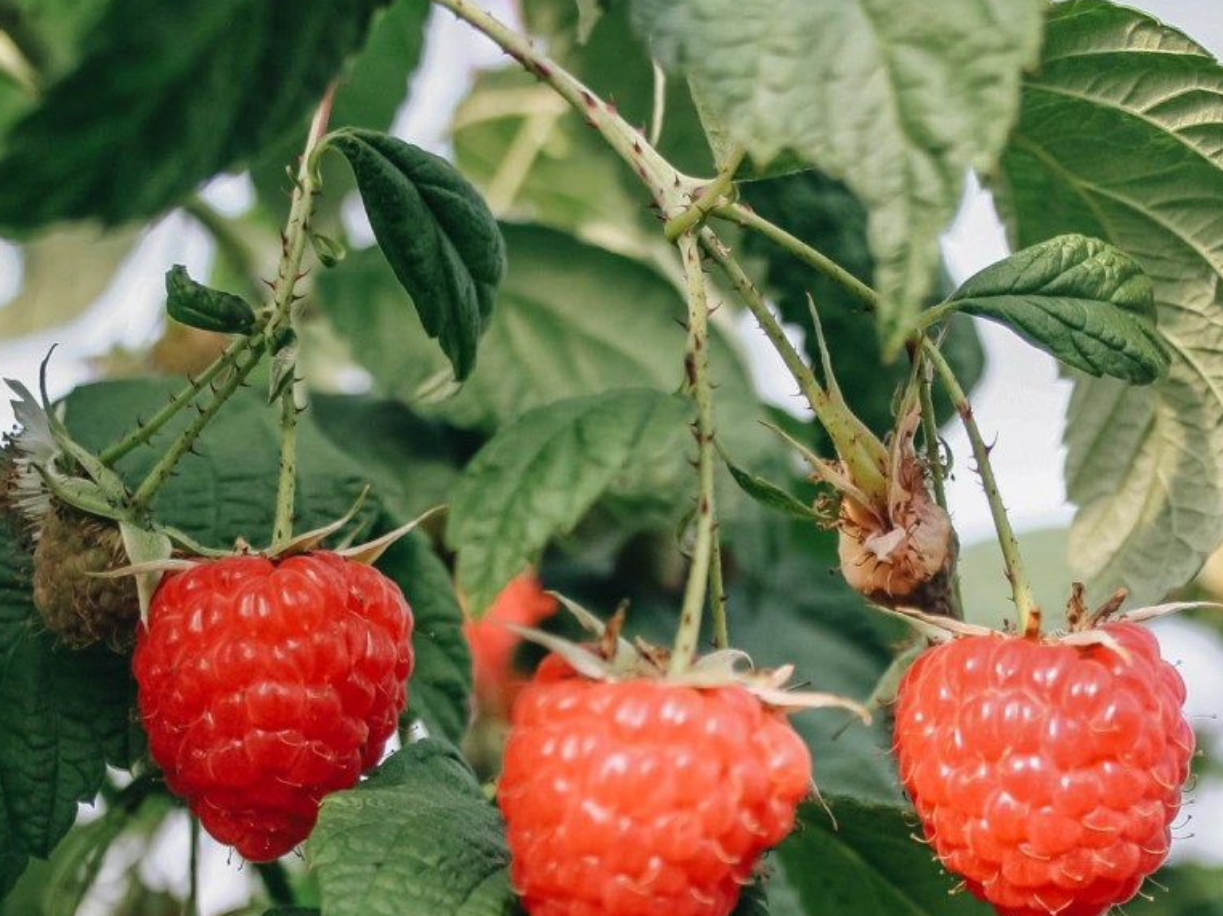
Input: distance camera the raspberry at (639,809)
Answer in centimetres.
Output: 21.5 cm
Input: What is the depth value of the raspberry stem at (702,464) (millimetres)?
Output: 222 mm
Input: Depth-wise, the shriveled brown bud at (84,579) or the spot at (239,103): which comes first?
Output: the spot at (239,103)
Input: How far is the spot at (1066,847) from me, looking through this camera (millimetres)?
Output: 230 mm
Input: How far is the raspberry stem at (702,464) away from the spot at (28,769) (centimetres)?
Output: 6.5 cm
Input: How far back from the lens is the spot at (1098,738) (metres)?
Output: 0.231 m
